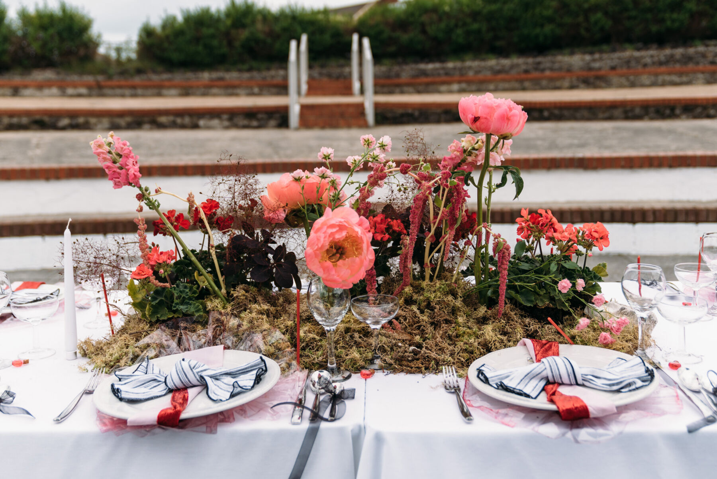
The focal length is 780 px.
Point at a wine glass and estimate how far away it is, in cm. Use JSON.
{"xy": [329, 318], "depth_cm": 122.3}
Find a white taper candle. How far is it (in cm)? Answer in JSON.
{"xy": [69, 298], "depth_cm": 134.6}
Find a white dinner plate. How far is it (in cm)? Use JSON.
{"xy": [200, 400], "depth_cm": 115.2}
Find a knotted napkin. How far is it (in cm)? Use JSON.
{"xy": [568, 375], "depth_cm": 115.2}
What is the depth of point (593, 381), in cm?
114.8
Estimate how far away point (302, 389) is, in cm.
121.5
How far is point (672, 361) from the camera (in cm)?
129.0
